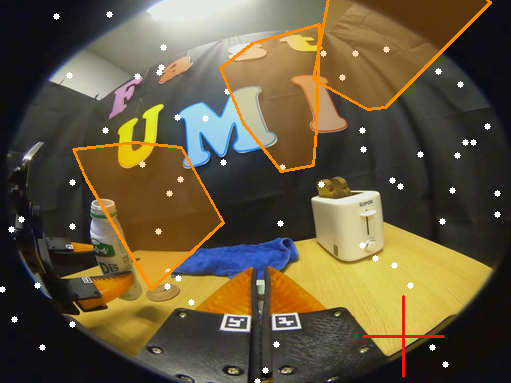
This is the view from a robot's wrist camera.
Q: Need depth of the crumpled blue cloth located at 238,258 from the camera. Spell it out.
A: Seventeen inches.
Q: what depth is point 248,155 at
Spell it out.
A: Twenty-two inches.
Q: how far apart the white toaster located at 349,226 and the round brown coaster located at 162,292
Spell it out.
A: Eighteen inches.
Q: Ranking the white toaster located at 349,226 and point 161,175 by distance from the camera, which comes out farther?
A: Point 161,175.
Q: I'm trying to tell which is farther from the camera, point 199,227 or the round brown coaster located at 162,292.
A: Point 199,227.
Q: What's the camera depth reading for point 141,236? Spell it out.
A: Twenty-six inches.
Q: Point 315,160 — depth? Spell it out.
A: Twenty-two inches.
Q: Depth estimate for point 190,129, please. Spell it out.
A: Twenty-three inches.
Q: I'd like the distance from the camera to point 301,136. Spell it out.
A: Twenty-two inches.
